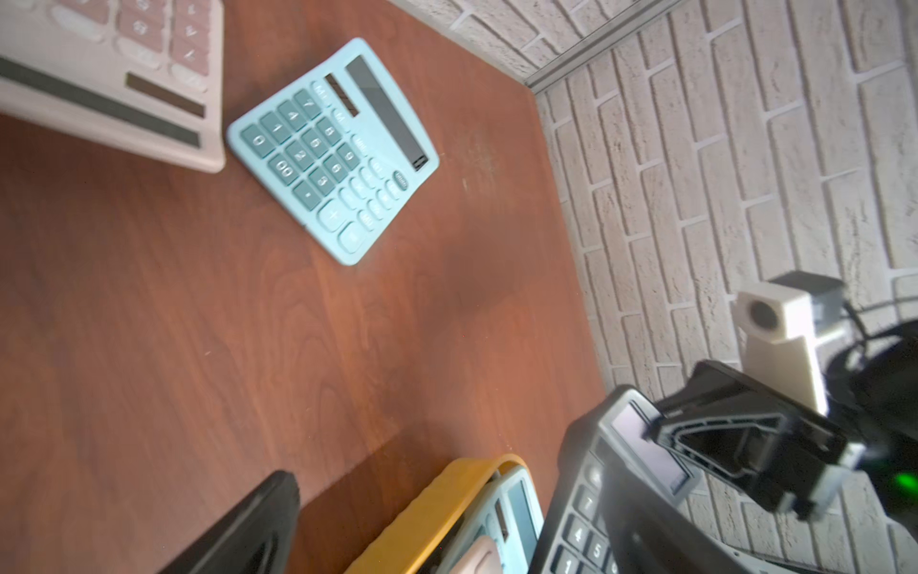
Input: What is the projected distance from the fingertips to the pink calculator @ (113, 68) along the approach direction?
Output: Roughly 0.132 meters.
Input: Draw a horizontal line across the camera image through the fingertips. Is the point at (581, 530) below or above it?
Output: Below.
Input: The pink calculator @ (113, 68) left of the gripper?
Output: Yes.
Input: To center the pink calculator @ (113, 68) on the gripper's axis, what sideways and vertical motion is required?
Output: 0.171 meters to the left, 0.111 meters up.
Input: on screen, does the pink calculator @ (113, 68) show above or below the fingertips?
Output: Above.
